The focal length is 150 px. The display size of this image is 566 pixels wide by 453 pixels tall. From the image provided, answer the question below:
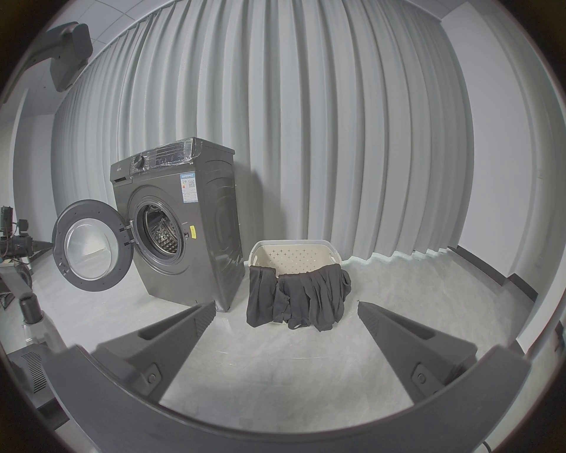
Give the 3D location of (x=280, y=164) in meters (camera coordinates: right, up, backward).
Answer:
(-0.022, 0.438, -1.044)

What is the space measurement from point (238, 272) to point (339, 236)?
78.4 cm

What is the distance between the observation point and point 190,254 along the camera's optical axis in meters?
0.61

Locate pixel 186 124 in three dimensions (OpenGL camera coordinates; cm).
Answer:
(-71.2, 75.1, -87.8)

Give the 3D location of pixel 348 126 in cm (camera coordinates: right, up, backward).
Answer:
(44.6, 67.9, -88.8)

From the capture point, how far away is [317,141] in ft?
3.09

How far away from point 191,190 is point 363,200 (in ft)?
3.63

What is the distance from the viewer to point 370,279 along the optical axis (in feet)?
3.19

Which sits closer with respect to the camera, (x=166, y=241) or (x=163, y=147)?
(x=163, y=147)

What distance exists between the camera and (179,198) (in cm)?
52.7

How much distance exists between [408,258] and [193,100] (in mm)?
2251

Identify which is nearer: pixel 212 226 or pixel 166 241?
pixel 212 226

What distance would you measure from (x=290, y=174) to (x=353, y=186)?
450 mm

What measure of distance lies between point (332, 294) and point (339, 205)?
0.72 metres

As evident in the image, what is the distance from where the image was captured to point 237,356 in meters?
0.52

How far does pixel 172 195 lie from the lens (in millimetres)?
525

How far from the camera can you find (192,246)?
0.60 metres

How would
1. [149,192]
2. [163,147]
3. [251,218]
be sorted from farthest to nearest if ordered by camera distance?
[251,218] > [149,192] > [163,147]

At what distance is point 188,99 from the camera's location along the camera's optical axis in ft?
2.69

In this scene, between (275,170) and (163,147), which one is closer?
(163,147)

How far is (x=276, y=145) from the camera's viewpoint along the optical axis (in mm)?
978

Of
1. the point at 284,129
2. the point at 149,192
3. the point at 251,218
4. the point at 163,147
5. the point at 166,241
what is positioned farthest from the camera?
the point at 251,218

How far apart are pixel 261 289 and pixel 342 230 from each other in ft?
2.68
